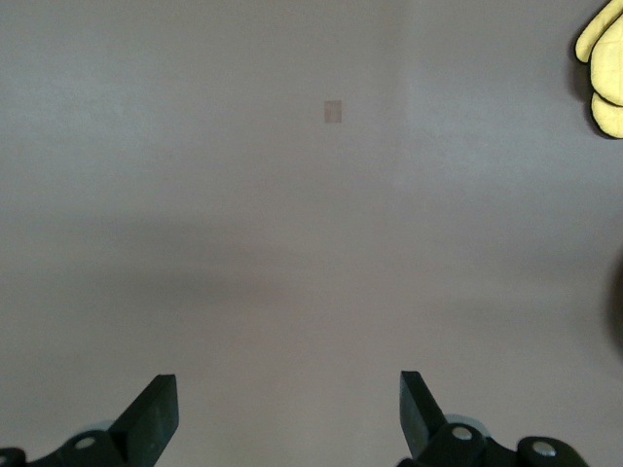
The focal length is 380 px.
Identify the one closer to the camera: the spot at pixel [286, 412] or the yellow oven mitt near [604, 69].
the yellow oven mitt near [604, 69]
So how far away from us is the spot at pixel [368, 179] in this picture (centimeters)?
52.9 centimeters
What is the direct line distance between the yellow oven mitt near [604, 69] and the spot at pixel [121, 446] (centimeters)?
61.4 centimeters
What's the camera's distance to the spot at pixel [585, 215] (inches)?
21.1 inches
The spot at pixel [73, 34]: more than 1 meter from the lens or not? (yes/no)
no
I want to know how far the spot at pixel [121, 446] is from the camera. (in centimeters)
11.2 centimeters
